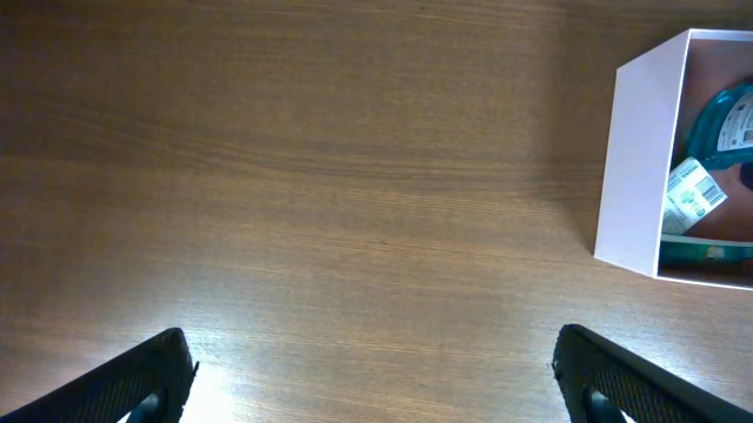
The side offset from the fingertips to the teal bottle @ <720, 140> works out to 30.1 cm right.
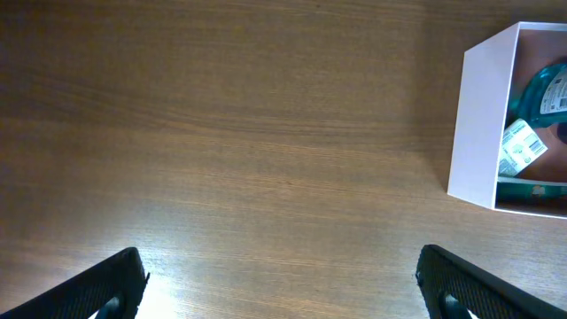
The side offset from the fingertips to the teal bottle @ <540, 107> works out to 30.0 cm right.
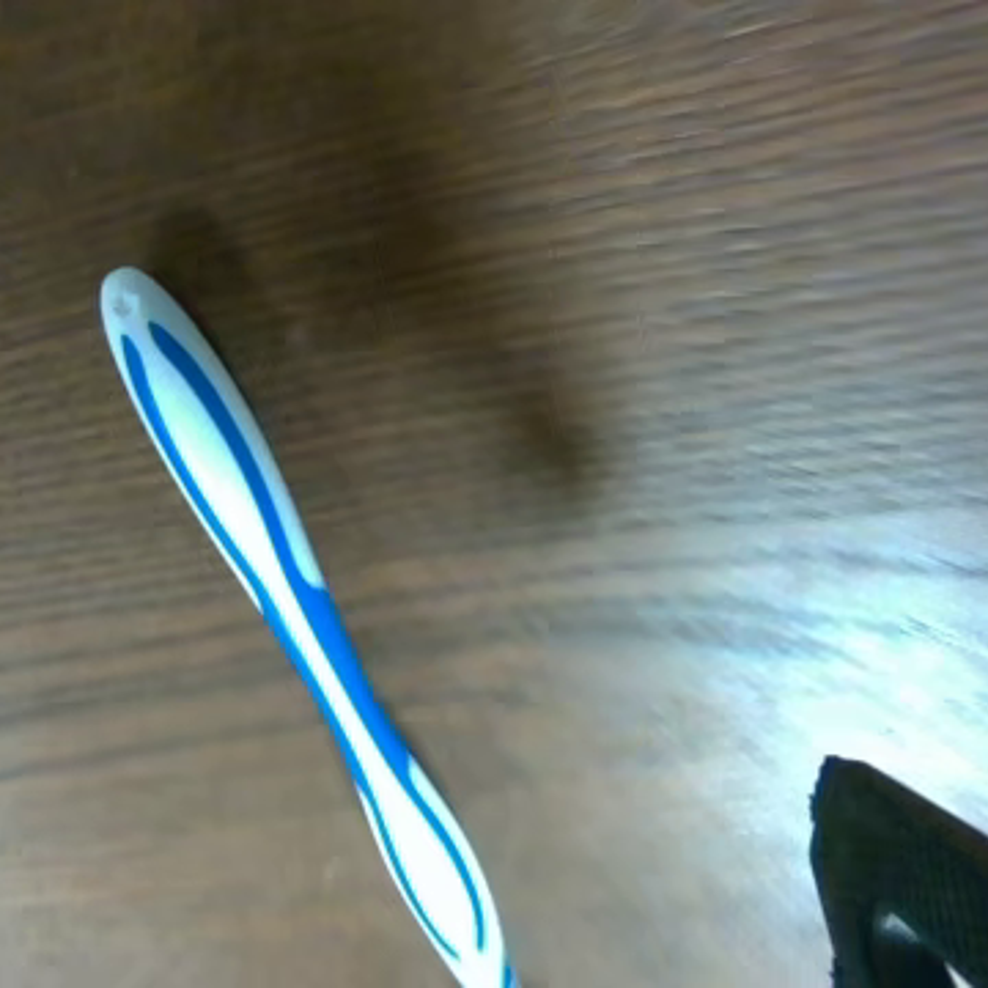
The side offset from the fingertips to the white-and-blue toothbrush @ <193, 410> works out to 2.3 cm left.
